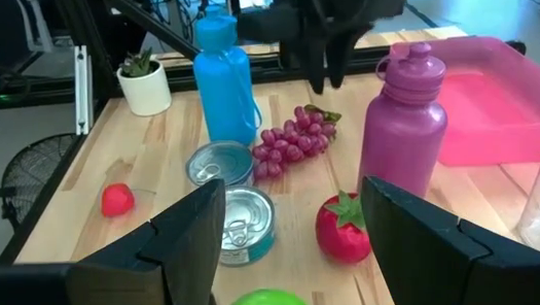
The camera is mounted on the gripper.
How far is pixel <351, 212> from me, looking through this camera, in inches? That's 12 inches.
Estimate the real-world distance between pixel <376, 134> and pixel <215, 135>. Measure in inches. Roughly 10 inches in a straight line.
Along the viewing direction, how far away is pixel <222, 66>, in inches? About 16 inches.
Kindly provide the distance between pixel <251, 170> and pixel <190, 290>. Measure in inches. Looks like 13 inches.
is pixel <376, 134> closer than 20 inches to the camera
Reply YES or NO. YES
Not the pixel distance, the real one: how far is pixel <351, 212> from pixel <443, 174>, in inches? Somewhere around 7 inches.
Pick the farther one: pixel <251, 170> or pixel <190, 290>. Pixel <251, 170> is further.
